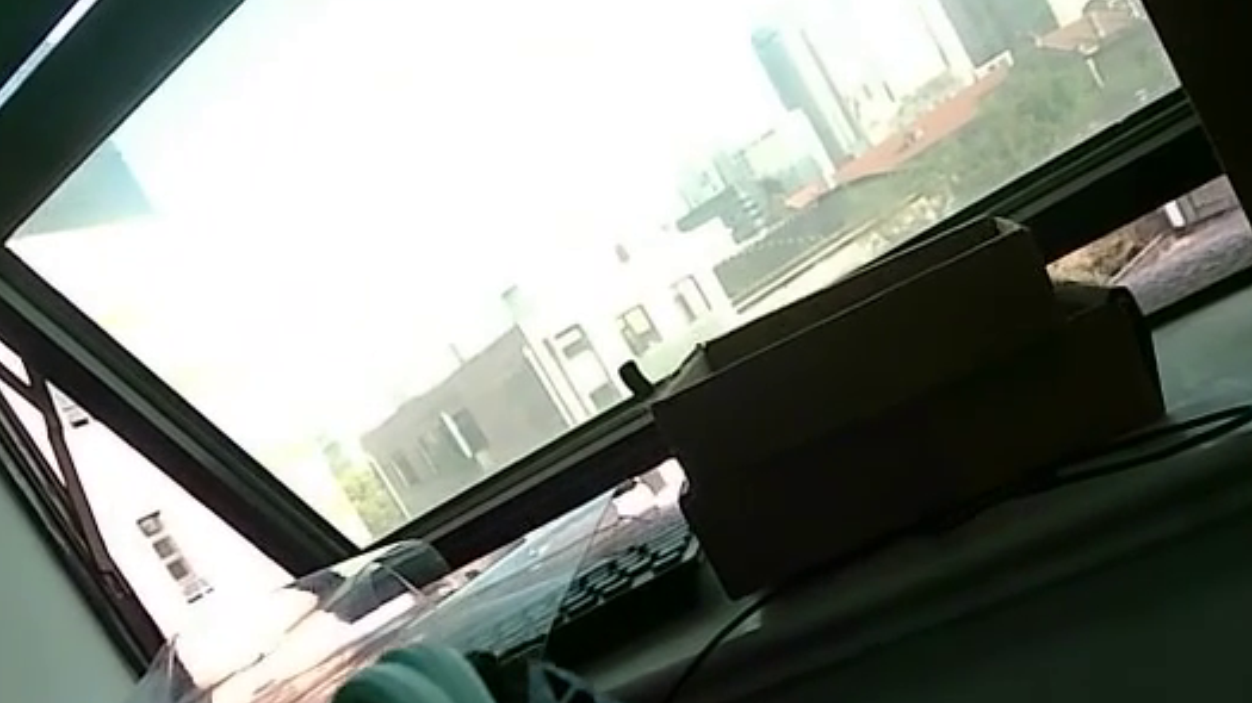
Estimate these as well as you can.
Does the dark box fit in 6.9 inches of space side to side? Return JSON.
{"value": true}
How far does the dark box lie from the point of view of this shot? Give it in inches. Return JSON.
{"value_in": 15.6}
